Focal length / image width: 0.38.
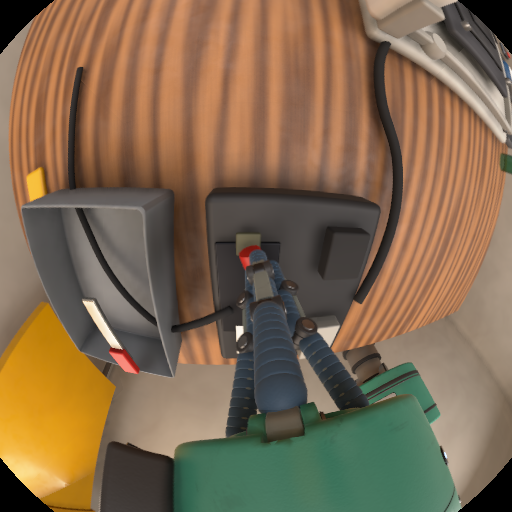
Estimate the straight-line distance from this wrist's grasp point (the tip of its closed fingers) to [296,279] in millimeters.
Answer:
78

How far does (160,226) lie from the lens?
0.630 feet

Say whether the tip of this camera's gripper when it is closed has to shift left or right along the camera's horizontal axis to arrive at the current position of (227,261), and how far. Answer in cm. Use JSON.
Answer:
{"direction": "left", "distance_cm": 3.6}

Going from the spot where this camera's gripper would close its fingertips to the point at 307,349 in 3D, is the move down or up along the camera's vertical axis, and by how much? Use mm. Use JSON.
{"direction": "down", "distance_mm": 41}

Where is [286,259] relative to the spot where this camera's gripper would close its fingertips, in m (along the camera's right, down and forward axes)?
(0.030, -0.009, 0.046)

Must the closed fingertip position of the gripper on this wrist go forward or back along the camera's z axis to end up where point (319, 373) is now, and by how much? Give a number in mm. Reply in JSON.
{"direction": "back", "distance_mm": 84}

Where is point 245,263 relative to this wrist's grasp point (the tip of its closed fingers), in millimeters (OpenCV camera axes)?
(-15, -6, 10)

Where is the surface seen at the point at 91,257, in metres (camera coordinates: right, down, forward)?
(-0.278, 0.003, 0.250)

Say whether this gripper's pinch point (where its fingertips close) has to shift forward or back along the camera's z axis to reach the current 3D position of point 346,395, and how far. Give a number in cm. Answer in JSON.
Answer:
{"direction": "back", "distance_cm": 10.1}

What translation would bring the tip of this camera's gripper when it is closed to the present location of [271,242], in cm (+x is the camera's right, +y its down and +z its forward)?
(1.2, -2.8, 3.1)

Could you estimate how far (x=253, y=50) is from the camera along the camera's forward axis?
14.4 centimetres

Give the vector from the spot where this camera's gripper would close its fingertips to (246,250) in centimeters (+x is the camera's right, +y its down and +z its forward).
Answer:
(-1.4, -1.9, 1.7)

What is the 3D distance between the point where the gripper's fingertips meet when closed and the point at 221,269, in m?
0.06

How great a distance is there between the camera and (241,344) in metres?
0.11

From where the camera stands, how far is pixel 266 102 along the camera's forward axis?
0.18m

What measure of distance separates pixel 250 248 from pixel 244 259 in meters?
0.02

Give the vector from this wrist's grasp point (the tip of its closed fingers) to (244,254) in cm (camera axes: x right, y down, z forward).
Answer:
(-1.6, -1.5, 1.1)

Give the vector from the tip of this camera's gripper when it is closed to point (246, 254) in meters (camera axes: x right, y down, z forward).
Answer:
(-0.014, -0.015, 0.010)
